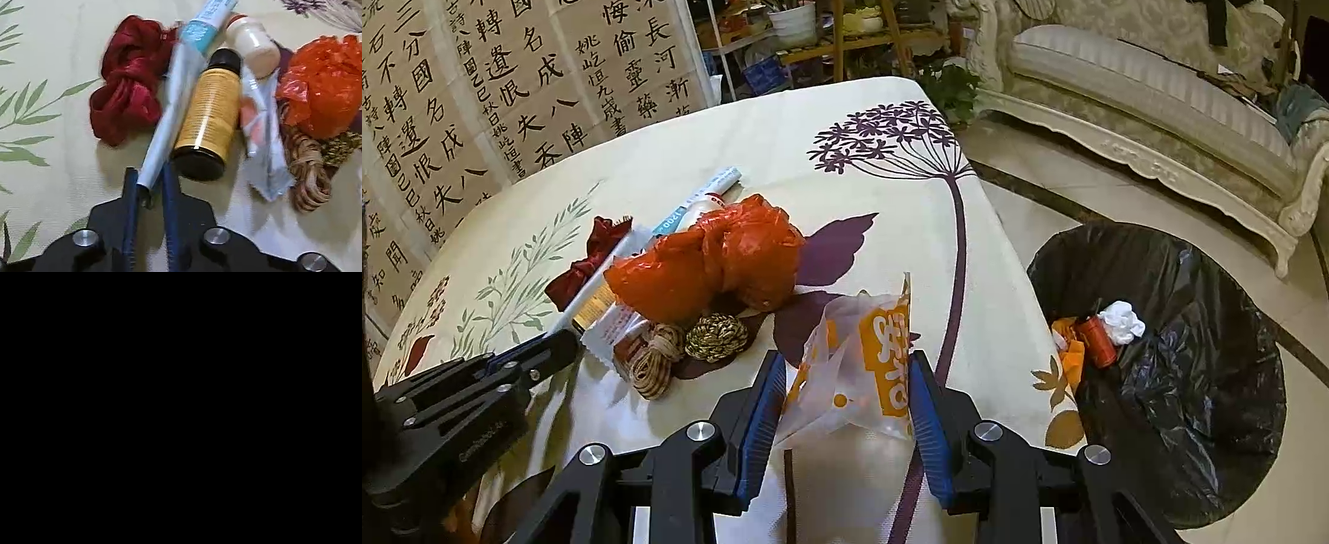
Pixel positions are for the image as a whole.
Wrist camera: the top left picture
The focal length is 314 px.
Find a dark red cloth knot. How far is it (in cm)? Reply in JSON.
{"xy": [127, 83], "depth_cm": 14.0}
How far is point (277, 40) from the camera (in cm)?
20.8
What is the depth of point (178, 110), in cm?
13.8
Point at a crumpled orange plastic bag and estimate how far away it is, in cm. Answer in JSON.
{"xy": [329, 83], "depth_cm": 11.5}
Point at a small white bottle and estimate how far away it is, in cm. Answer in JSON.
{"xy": [252, 47], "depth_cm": 16.6}
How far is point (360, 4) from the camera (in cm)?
123.1
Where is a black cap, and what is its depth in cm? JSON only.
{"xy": [226, 59], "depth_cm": 15.6}
